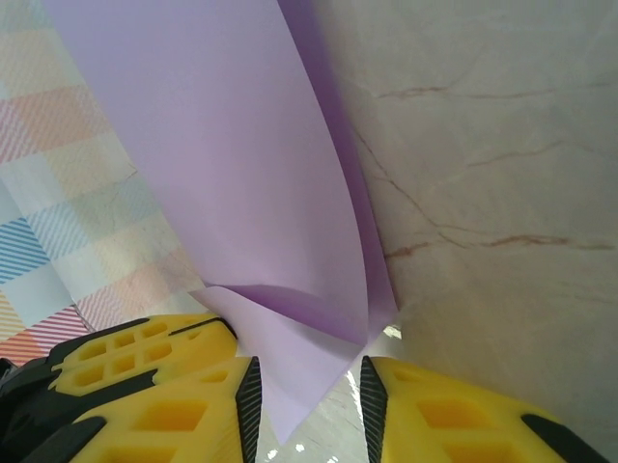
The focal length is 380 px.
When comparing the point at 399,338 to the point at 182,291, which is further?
the point at 182,291

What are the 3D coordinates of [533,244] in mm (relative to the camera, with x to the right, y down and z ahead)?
(35, 2, 58)

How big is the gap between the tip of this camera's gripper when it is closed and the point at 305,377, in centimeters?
3.8

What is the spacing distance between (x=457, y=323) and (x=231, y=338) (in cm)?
10.6

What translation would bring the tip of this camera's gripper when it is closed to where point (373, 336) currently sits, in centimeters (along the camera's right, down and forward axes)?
(1.6, -0.9, 0.4)

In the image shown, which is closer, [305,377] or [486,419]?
[486,419]

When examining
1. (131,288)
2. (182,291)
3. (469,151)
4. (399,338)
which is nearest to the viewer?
(469,151)

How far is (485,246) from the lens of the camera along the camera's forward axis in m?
0.06

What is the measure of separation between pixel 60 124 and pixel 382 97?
0.691ft

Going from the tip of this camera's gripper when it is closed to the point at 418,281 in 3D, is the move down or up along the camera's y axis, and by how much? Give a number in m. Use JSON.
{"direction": "up", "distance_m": 0.025}

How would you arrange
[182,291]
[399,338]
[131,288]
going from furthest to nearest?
[131,288] > [182,291] > [399,338]

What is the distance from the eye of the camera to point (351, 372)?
11.4cm

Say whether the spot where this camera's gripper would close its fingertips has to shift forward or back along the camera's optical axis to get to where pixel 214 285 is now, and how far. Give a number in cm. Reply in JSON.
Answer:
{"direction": "forward", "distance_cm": 5.8}

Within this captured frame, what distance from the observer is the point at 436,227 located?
69mm

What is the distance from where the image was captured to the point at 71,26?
135mm

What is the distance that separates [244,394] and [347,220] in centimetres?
4.1

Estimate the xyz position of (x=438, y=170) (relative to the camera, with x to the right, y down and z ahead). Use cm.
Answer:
(2.3, -1.1, 6.4)

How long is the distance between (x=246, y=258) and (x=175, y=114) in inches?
1.92

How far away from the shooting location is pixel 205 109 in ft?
0.33

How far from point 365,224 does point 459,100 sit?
0.03m

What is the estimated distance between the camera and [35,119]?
0.24 m

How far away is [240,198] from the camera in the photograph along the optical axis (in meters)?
0.11

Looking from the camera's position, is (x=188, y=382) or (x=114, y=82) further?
(x=114, y=82)

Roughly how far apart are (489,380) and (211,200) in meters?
0.09

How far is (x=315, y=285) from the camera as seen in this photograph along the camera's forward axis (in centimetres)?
10.1

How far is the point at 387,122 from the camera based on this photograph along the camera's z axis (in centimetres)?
6.6

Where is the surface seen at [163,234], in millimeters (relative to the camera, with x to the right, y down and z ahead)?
(-64, 1, 172)
